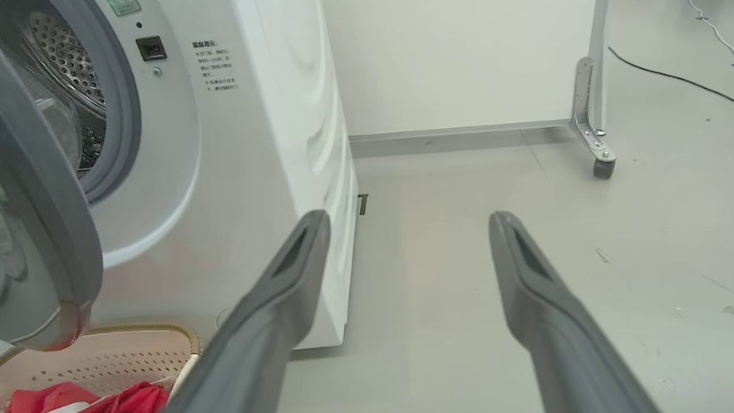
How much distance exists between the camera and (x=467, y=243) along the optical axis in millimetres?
768

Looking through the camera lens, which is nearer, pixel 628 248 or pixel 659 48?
pixel 628 248

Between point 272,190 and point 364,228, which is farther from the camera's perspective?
point 364,228

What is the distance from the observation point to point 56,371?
0.530 meters

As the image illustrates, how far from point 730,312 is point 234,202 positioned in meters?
0.702

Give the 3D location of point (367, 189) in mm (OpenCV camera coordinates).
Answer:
(-1, -44, 976)

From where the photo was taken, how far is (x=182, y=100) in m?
0.392

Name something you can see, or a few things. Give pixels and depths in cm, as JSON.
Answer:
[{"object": "wheeled partition", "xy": [598, 53], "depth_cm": 86.5}, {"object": "white washing machine", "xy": [261, 53], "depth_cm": 36.9}, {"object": "basket", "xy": [111, 352], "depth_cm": 53.5}]

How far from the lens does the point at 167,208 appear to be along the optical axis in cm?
46.2

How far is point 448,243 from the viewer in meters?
0.776

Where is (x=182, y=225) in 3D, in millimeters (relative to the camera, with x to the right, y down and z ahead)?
(-200, 20, 455)

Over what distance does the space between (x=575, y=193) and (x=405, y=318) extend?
0.484 meters

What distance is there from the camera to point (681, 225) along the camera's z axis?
72.0 cm

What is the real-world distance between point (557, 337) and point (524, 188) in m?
0.880

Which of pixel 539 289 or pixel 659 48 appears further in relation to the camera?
pixel 659 48

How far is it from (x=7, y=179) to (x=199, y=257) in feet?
0.834

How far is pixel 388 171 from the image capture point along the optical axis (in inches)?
40.52

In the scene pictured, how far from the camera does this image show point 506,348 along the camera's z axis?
570 millimetres
